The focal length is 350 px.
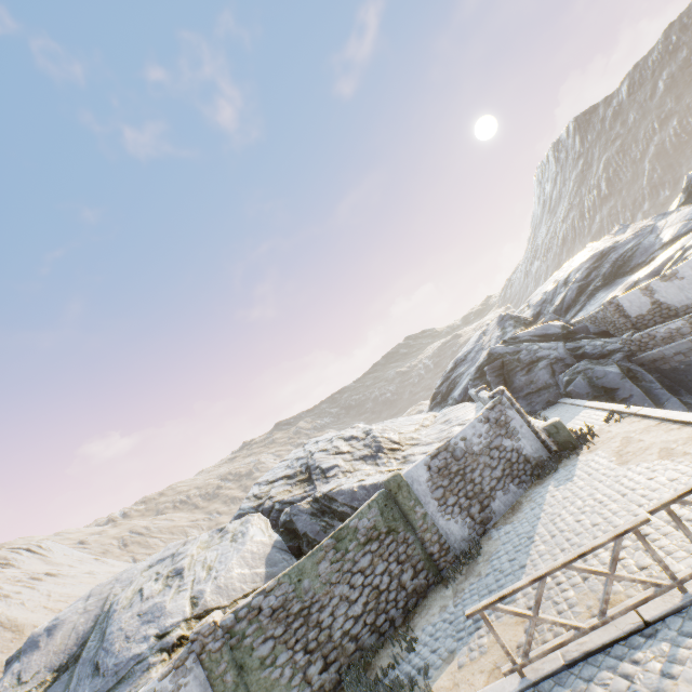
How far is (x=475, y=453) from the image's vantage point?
489 inches

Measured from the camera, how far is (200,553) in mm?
12891

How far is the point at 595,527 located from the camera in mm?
8180

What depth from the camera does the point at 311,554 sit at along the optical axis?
9.88 m

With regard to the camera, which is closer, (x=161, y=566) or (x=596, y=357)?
(x=161, y=566)

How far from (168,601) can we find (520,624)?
9.88m

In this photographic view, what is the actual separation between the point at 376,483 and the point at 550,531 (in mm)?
5917

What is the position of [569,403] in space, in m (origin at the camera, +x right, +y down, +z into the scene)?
(11.73, 3.04, 18.17)

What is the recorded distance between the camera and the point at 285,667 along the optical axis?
28.4 ft

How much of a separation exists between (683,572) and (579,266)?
103 ft

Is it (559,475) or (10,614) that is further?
(10,614)

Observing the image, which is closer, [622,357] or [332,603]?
[332,603]

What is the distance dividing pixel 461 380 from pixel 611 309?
13130mm

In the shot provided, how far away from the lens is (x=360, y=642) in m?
9.24

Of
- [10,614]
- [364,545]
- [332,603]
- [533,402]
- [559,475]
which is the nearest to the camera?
[332,603]

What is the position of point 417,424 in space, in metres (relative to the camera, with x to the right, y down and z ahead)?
(5.34, 5.82, 25.69)

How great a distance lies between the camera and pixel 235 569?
37.6 feet

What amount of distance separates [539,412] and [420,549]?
1396 centimetres

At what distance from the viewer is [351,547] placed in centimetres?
1018

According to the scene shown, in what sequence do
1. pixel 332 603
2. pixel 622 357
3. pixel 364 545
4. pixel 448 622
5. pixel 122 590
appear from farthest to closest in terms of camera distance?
pixel 622 357
pixel 122 590
pixel 364 545
pixel 332 603
pixel 448 622

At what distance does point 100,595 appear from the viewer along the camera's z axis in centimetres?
1355

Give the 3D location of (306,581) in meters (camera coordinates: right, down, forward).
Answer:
(-1.09, 6.49, 9.55)

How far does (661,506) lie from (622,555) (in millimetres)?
2151
